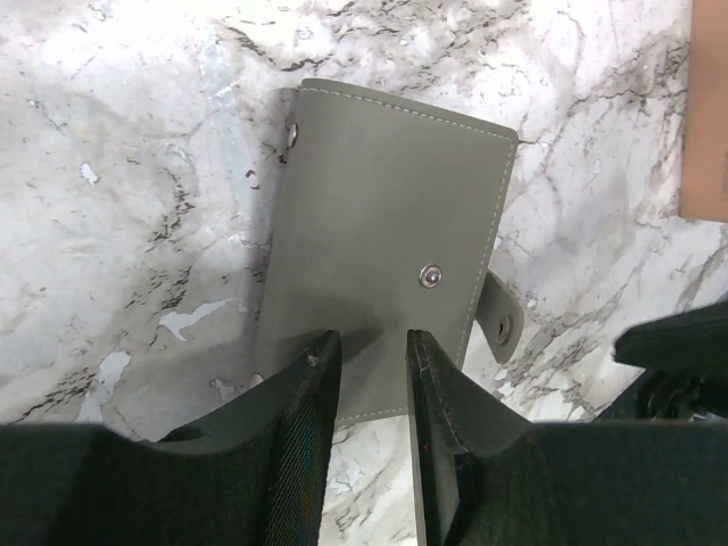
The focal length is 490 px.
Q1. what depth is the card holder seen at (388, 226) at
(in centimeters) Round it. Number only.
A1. 15

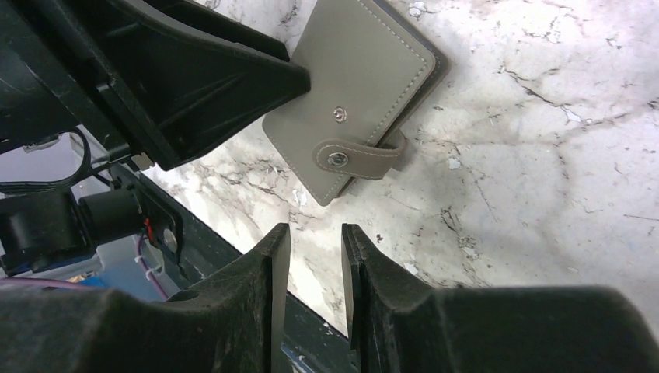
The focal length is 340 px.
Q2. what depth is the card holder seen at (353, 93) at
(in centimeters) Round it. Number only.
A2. 17

